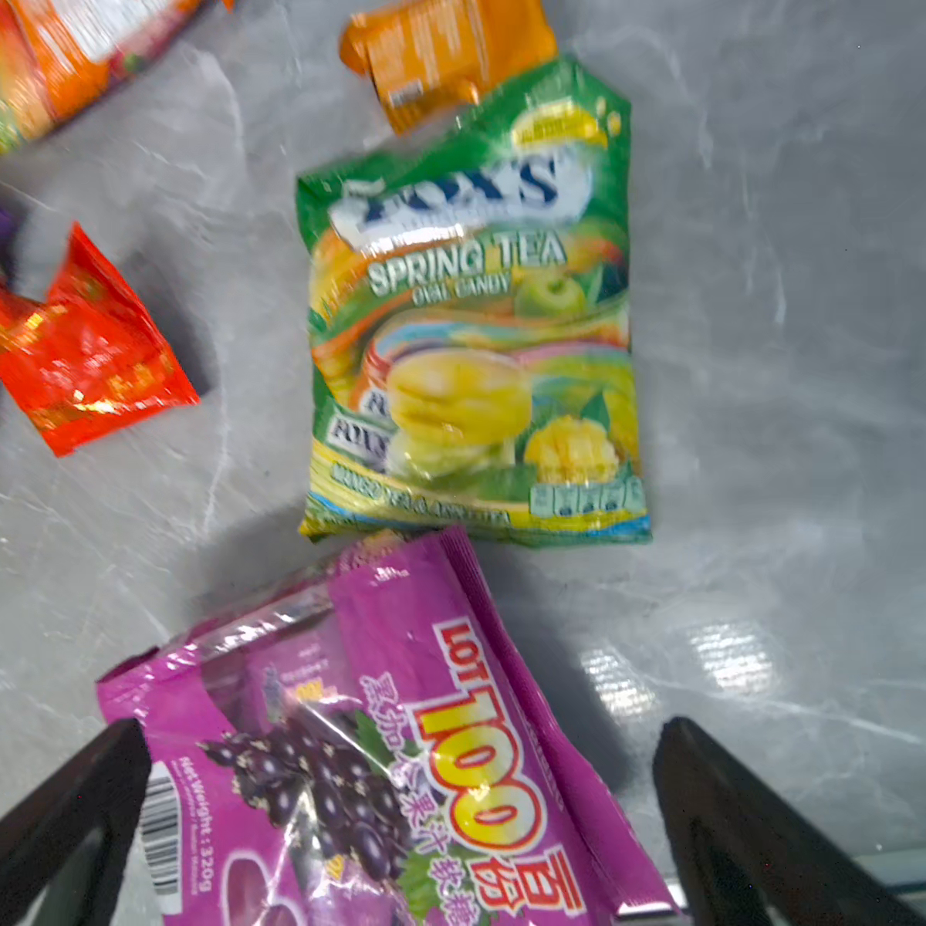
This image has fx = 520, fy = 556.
Q1. If a second camera were placed far out along the first camera's view direction, facing back at it, which object would it see as closer, the small red packet @ column 79, row 352 or the magenta packet @ column 373, row 785?
A1. The small red packet.

Q2. If I exchange the positions of the large green packet @ column 475, row 407 and the small red packet @ column 79, row 352, which way does the large green packet @ column 475, row 407 travel in this photo, right or left?
A2. Left.

Q3. If the arm must approach the small red packet @ column 79, row 352 from the side without crossing over the large green packet @ column 475, row 407 in the image, should it come from the left or right?
A3. Left.

Q4. Which of the magenta packet @ column 373, row 785 or the small red packet @ column 79, row 352 would a ball rolled straight from the camera at constant speed take longer to hit, if aimed at each in turn?
A4. The small red packet.

